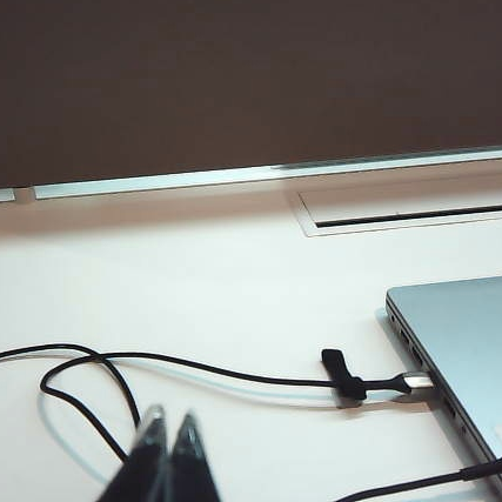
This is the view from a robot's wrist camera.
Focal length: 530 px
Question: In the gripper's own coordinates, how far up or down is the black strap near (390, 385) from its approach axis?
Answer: down: 0.16 m

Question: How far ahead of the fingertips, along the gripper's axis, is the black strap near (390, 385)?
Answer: 0.16 m

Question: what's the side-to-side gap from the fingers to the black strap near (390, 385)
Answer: right: 0.11 m

